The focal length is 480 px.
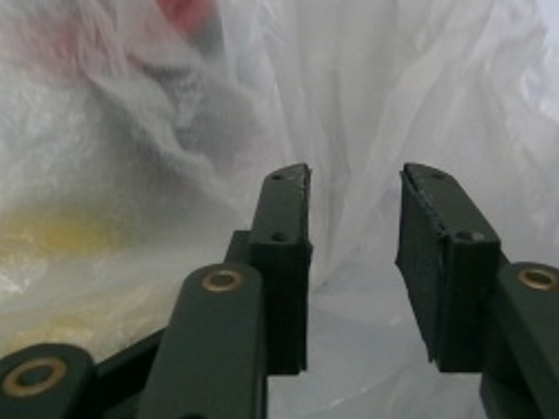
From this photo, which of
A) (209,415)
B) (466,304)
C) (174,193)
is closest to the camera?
(209,415)

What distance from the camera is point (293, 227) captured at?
0.079m

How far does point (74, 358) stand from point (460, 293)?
5.3 cm

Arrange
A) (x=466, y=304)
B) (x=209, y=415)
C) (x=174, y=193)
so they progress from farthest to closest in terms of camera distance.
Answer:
(x=174, y=193) → (x=466, y=304) → (x=209, y=415)

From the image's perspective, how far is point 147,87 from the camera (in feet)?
0.588

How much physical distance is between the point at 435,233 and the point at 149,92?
0.135 metres

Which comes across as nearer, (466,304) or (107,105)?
(466,304)

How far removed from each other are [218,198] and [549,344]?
0.417 ft

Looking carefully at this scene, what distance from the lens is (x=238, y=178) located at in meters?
0.170

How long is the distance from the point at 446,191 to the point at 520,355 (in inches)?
1.36

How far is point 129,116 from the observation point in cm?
17.8

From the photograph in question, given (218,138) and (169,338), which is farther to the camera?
(218,138)

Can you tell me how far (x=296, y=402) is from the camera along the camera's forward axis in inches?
5.26

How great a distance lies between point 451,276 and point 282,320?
0.089 ft

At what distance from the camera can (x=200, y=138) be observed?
17.5 cm

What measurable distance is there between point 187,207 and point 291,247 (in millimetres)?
101

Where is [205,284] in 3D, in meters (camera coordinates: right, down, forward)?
(-0.010, 0.011, 0.071)

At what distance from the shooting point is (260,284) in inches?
2.77

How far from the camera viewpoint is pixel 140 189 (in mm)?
174

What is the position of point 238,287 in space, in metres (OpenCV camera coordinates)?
(-0.006, 0.011, 0.070)

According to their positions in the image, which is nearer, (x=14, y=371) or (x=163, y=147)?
(x=14, y=371)

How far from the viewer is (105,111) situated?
0.179m

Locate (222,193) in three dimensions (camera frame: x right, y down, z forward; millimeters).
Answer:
(-19, -6, 169)
